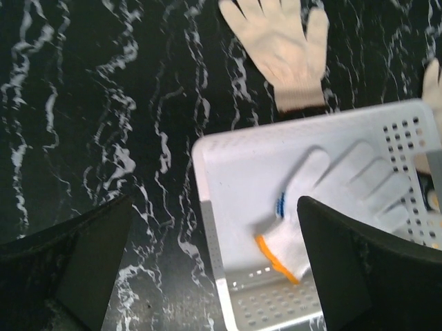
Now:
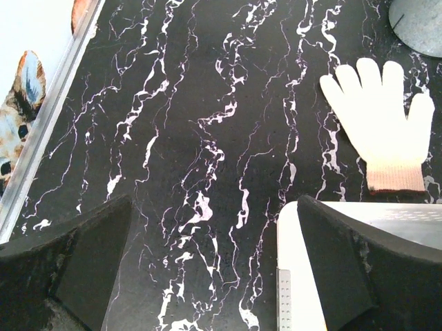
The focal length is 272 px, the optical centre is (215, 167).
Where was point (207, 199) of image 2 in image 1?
[126, 151]
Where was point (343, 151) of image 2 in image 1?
[251, 78]
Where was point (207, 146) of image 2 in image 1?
[114, 95]
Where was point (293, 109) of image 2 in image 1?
[196, 41]
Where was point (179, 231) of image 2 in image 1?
[105, 188]
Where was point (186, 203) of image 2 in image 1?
[105, 159]
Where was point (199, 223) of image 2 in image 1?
[124, 176]
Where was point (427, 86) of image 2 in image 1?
[321, 0]
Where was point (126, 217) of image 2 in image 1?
on the gripper
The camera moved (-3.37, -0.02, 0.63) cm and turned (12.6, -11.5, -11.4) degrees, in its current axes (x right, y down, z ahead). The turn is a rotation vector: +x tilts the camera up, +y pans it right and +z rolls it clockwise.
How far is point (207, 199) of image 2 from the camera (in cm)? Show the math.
In image 1: (126, 151)
Lens distortion: small
Corrected for the turn = (126, 151) rotated by (-12.6, 11.5, 11.4) degrees = (182, 199)
Parallax in x = 182 - 207 = -25 px
Pixels from centre = 182 - 215 = -33 px
Depth = (focal length · move right - pixels from centre · move ahead) / parallax = (272 · (-3.37) - (-33) · 0.63) / (-25) = (-916.64 - (-20.79)) / (-25) = -895.85 / (-25) = 35.8 cm
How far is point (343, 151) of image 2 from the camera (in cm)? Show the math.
In image 1: (251, 78)
Lens distortion: small
Corrected for the turn = (251, 78) rotated by (-12.6, 11.5, 11.4) degrees = (317, 152)
Parallax in x = 317 - 343 = -26 px
Pixels from centre = 317 - 215 = 102 px
Depth = (focal length · move right - pixels from centre · move ahead) / parallax = (272 · (-3.37) - 102 · 0.63) / (-26) = (-916.64 - 64.26) / (-26) = -980.9 / (-26) = 37.7 cm
